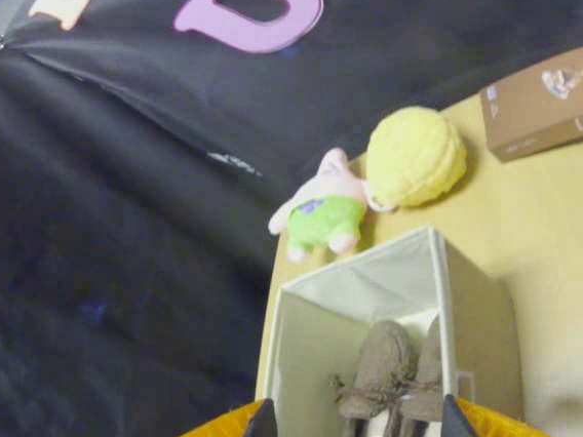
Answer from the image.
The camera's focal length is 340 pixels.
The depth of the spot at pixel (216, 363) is 726mm.
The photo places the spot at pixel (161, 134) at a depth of 916mm.
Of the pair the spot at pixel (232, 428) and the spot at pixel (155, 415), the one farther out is the spot at pixel (155, 415).
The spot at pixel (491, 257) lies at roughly 349mm from the camera.
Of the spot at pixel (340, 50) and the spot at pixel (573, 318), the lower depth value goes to the spot at pixel (573, 318).
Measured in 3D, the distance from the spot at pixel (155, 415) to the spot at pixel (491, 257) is 714mm.
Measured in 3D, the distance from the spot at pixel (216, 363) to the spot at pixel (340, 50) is 893mm.
